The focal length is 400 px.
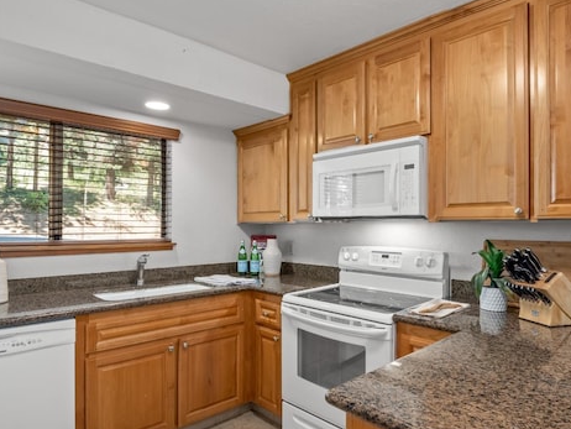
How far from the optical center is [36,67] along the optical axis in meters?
2.05

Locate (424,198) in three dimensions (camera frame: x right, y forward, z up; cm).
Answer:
(73, 210, 8)

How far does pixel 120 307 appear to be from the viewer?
2.15 metres

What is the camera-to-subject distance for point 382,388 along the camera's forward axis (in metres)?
1.01

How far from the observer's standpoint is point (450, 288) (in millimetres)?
2279

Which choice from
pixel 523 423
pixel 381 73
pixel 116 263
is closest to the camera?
pixel 523 423

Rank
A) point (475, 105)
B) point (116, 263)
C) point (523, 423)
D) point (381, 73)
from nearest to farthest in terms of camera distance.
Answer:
point (523, 423) < point (475, 105) < point (381, 73) < point (116, 263)

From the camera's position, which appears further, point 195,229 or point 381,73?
point 195,229

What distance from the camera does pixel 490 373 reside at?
110cm

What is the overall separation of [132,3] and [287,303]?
1.75m

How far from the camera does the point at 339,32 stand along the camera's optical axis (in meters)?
2.27

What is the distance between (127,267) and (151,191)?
1.93 feet

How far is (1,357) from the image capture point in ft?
5.87

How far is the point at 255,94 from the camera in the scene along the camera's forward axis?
2.67m

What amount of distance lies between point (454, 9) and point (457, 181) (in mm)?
855

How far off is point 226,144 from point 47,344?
6.60 feet

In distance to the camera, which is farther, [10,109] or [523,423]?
[10,109]

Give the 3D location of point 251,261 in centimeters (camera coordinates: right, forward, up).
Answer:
(-28, 329, -39)

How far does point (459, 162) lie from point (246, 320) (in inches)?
65.8

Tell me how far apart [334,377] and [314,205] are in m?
1.04

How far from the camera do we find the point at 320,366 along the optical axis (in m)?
2.19

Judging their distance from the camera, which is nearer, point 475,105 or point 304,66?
point 475,105

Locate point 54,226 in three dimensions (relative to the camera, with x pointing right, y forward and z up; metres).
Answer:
(-1.44, 2.54, -0.08)
